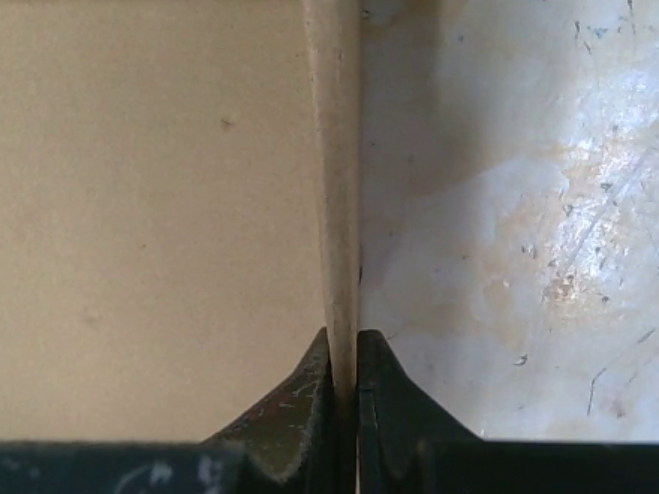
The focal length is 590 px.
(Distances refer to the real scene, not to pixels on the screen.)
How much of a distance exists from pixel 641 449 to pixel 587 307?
4.96 inches

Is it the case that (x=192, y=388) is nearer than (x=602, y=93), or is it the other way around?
(x=602, y=93)

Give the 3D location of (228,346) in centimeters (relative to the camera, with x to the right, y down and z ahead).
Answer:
(-3.0, 3.0, 17.5)

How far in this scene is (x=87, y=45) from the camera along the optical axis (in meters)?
0.15

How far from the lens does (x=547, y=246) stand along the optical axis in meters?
0.15

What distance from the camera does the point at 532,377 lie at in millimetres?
158

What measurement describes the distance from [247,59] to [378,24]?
0.03m

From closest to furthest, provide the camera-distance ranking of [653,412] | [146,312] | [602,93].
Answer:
[602,93], [653,412], [146,312]

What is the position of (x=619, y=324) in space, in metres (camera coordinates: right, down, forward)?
(0.075, 0.020, 0.148)

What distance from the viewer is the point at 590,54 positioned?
0.425 ft

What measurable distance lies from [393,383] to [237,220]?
0.249ft

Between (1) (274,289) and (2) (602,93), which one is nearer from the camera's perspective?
(2) (602,93)

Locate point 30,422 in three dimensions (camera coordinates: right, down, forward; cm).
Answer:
(-10.0, 5.9, 19.8)

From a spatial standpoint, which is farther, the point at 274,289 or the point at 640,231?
the point at 274,289

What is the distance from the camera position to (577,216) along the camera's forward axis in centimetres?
14.2

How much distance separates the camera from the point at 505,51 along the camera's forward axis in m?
0.13

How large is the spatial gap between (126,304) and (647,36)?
15.2 centimetres

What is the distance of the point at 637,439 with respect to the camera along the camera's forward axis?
0.16 m

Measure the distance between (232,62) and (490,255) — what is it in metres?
0.08

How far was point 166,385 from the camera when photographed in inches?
7.18

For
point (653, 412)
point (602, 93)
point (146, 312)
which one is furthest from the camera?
point (146, 312)

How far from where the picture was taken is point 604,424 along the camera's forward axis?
0.16 m
